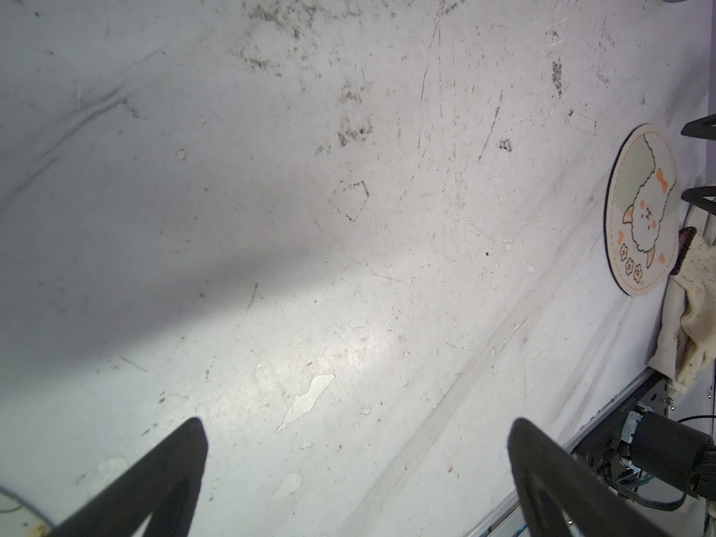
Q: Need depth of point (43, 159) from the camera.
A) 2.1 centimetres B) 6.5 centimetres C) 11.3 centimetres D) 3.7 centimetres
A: C
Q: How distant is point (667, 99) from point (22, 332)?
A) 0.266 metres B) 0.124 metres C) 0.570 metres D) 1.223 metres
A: C
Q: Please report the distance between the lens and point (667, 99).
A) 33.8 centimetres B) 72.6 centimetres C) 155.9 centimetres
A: A
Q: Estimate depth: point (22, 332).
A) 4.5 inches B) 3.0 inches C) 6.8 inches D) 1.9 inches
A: A
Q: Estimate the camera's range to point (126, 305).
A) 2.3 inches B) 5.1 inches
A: B
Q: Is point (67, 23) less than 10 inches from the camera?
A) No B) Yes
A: B
